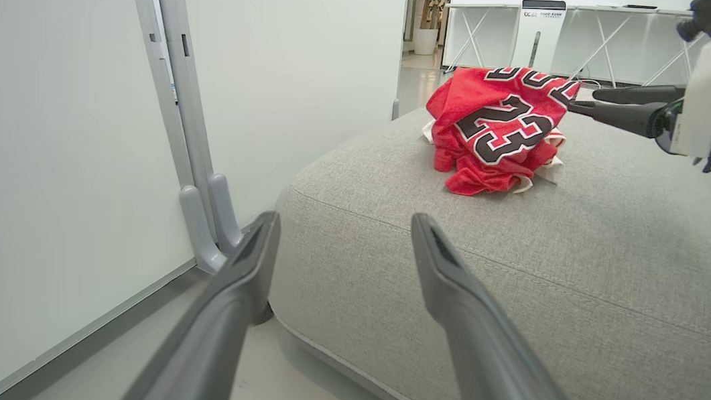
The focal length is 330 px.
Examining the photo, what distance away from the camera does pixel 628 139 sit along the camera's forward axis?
0.523 meters

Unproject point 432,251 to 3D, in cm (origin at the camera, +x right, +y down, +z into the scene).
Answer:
(2.1, 1.4, 9.0)

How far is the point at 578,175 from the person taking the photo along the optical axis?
0.400m

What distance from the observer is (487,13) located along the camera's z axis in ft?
11.006

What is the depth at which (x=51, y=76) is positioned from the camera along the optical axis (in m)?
0.389

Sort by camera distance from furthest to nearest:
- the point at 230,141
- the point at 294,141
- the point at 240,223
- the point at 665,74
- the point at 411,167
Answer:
the point at 665,74 → the point at 294,141 → the point at 240,223 → the point at 230,141 → the point at 411,167

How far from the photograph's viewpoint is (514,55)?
2992 mm

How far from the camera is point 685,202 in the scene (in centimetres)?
36.0

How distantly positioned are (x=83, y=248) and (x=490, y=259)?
0.565 meters

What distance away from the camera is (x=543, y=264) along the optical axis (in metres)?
0.298

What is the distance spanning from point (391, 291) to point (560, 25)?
3325mm

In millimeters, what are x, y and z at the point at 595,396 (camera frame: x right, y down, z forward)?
(198, 162, 269)

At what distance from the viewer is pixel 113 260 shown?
516 mm

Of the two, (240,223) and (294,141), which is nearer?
(240,223)

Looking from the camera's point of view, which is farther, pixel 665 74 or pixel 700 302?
pixel 665 74

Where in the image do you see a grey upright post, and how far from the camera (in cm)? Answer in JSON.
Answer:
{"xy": [202, 176], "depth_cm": 63.5}

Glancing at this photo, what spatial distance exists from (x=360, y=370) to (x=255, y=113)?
1.836 ft

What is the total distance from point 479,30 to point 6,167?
393.3cm
